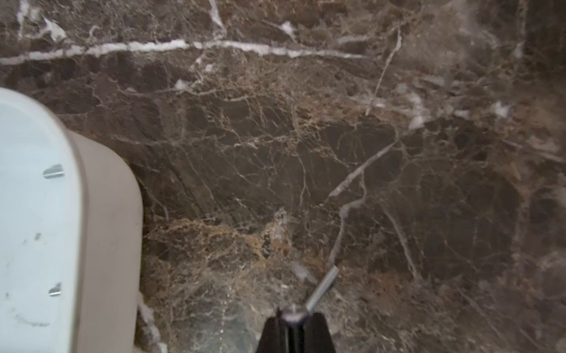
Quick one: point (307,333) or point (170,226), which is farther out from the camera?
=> Point (170,226)
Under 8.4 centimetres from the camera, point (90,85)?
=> No
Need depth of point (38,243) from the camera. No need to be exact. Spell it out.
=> Eighteen centimetres
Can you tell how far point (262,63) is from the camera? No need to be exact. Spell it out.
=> Eighteen centimetres
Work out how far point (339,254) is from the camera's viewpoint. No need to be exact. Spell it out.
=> Sixteen centimetres
